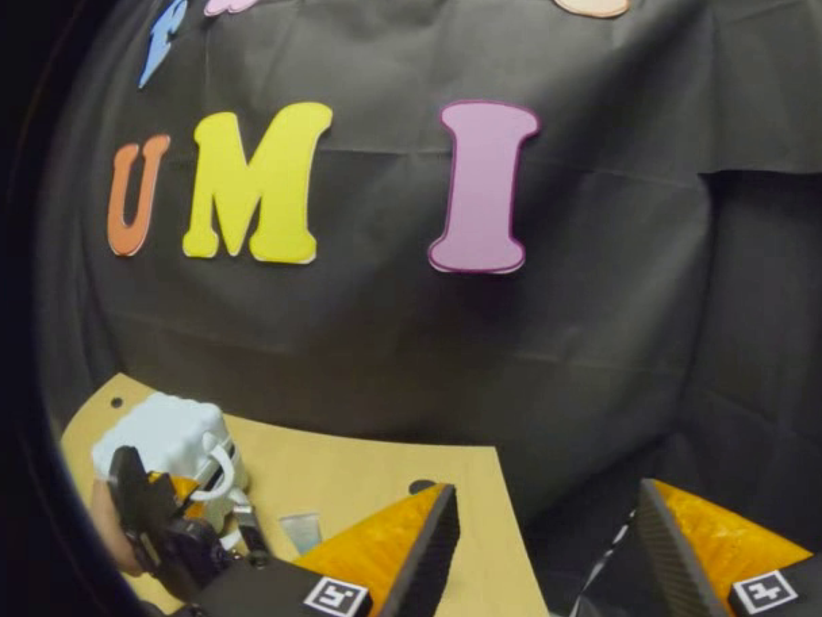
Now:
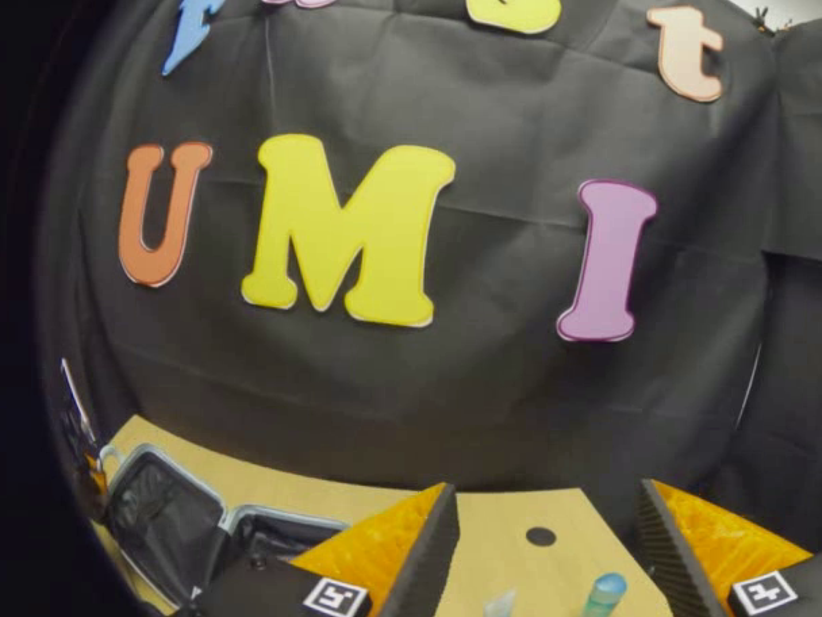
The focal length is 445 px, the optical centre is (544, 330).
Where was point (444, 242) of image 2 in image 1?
[327, 184]
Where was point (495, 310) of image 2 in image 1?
[367, 241]
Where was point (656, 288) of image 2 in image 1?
[555, 216]
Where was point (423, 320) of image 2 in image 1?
[308, 256]
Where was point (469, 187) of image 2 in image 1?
[350, 130]
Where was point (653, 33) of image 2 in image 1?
out of view
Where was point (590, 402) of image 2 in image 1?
[494, 341]
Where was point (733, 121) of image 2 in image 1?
[644, 33]
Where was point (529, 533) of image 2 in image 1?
[415, 486]
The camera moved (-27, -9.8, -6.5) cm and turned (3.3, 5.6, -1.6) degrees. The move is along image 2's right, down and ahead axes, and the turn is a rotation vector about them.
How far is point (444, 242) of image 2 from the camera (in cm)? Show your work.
In image 1: (327, 184)
Lens distortion: too large to triangulate
Depth ≈ 72.3 cm
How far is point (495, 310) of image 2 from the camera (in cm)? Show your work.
In image 1: (367, 241)
Lens distortion: too large to triangulate
Depth ≈ 77.2 cm
